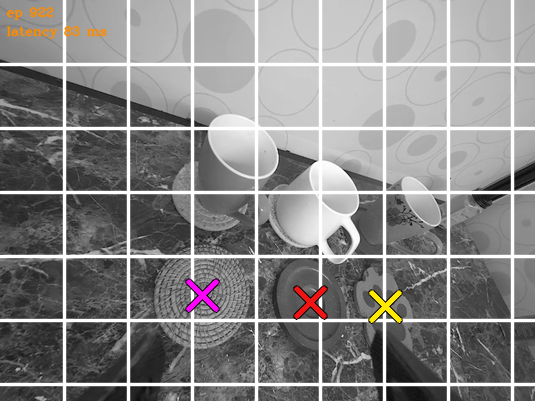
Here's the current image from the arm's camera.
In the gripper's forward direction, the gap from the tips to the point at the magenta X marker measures 138 mm.
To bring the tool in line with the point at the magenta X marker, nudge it left.
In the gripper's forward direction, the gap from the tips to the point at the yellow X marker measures 208 mm.
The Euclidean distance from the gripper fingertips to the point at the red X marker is 241 mm.
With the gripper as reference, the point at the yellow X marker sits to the right.
